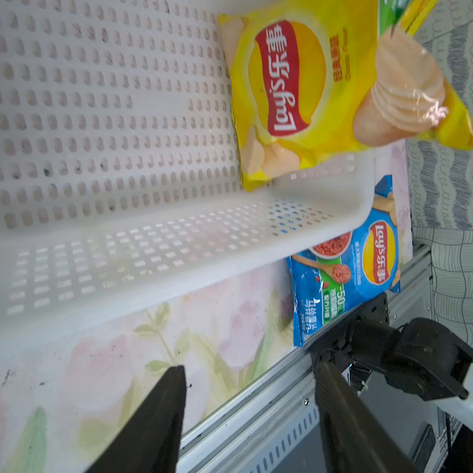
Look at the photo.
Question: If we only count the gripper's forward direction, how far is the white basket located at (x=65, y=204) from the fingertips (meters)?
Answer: 0.132 meters

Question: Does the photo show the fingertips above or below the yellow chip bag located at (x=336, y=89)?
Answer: below

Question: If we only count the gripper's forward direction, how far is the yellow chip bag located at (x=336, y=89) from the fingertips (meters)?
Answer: 0.155 meters

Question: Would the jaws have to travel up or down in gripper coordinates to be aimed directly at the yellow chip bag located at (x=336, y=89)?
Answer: up

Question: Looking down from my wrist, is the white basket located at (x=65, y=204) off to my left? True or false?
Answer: true

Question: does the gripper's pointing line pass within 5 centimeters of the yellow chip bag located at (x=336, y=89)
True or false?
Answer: false

